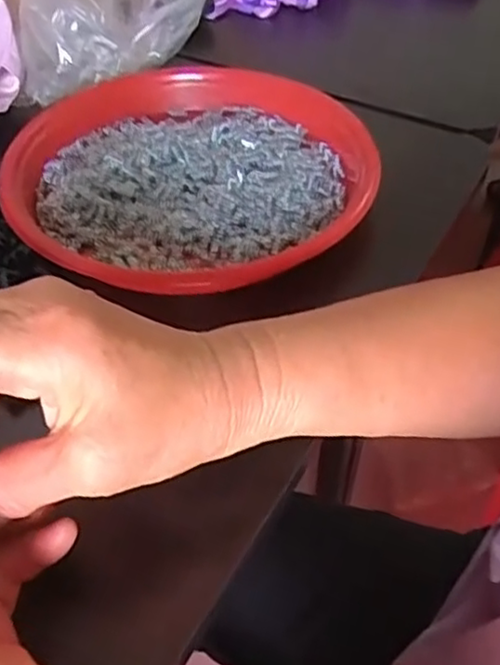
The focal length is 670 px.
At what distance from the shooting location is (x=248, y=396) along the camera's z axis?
0.827 feet

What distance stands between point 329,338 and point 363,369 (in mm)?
19

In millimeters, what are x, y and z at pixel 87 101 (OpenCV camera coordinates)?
(-127, -180, 527)

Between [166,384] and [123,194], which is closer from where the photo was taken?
[166,384]

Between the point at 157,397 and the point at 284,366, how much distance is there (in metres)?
0.06

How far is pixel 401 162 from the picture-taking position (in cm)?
54.7

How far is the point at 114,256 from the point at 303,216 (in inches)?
4.73

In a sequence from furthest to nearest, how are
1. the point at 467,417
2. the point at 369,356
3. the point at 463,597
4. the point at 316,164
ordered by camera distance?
the point at 316,164, the point at 463,597, the point at 467,417, the point at 369,356

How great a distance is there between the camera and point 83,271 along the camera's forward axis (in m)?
0.37

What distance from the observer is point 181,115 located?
0.52 m

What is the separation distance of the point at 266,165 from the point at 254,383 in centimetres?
24.0

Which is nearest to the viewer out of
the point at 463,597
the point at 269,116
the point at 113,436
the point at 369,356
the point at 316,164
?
the point at 113,436

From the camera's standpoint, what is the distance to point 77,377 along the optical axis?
210 millimetres

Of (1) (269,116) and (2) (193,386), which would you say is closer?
(2) (193,386)

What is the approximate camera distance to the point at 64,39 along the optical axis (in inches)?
19.18

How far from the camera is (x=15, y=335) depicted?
0.676 ft

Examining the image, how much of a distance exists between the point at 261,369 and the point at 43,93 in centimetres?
34.2

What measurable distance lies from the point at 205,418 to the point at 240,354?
0.103ft

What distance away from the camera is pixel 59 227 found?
0.42 m

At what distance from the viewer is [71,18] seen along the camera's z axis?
18.89 inches

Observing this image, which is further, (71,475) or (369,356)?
(369,356)

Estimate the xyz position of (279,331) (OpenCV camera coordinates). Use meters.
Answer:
(0.012, 0.000, 0.277)

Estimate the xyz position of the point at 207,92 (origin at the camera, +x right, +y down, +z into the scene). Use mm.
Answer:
(-33, -186, 525)
